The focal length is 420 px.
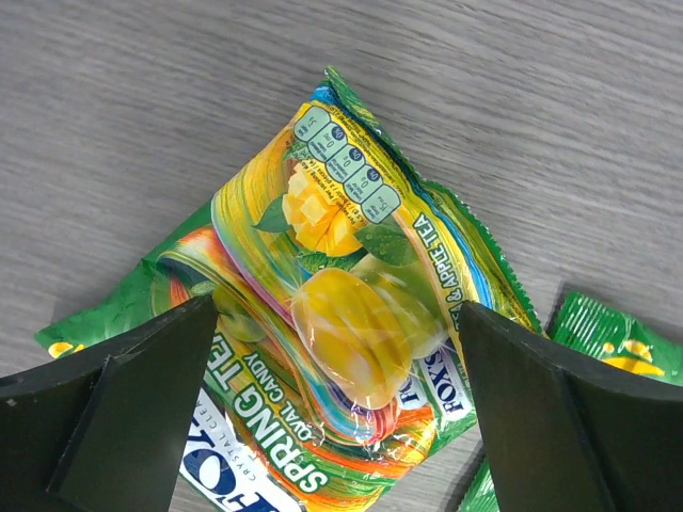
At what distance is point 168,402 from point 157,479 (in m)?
0.02

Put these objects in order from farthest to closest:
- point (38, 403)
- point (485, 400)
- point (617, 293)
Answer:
1. point (617, 293)
2. point (485, 400)
3. point (38, 403)

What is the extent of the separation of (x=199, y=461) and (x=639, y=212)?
0.18 metres

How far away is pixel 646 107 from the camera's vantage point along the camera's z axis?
0.15 meters

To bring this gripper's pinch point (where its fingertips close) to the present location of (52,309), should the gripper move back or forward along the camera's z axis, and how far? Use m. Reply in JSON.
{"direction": "forward", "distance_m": 0.020}

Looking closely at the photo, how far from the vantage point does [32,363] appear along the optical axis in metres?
0.17

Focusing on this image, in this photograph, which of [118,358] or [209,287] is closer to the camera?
[118,358]

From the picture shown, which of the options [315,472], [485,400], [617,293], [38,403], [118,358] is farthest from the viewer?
[617,293]

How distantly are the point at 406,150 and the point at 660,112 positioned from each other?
0.09m

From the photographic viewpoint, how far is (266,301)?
0.435ft

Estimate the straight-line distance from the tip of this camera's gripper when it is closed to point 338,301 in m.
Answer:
0.02

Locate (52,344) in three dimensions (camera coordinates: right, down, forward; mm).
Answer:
(-101, 30, 144)

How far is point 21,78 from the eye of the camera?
0.15 meters

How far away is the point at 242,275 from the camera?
13.1 cm

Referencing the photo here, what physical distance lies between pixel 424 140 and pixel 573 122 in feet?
0.17

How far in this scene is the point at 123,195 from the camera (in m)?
0.16

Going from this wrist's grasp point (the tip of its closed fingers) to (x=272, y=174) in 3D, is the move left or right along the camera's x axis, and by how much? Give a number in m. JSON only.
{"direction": "left", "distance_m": 0.019}

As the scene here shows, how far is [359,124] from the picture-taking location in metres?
0.12

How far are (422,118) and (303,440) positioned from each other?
11.8 cm

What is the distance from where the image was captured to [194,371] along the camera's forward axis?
0.420 feet

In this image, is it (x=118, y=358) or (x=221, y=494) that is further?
(x=221, y=494)

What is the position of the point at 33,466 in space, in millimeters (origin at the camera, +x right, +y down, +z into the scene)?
(-48, 32, 64)

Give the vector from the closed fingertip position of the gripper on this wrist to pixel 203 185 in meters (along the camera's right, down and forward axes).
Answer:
(-0.050, -0.044, 0.007)

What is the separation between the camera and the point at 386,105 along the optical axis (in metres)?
0.15

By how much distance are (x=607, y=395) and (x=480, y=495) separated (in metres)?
0.13

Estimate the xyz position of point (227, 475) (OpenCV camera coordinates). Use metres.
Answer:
(-0.039, 0.074, 0.142)

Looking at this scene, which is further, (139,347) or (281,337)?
(281,337)
